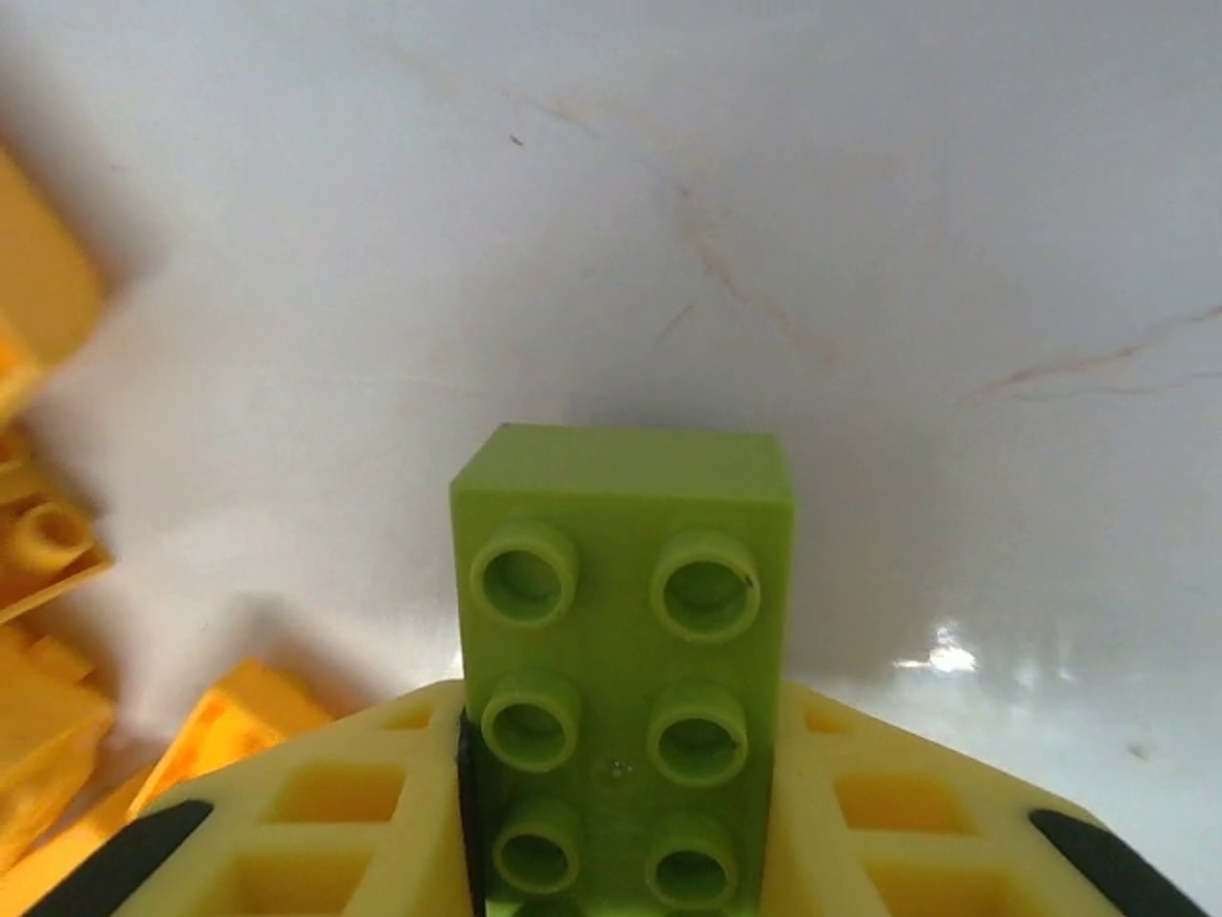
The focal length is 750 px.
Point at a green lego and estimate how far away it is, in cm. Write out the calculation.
Location: (621, 554)
Edges: (466, 671), (779, 671)
Apparent size = 779 - 466 = 313 px
Actual size ~ 3.1 cm
Depth = focal length * actual size / apparent size = 750 * 3.1 / 313 = 7.4 cm
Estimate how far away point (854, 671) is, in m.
0.104
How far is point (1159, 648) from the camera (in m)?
0.095
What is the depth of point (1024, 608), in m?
0.097
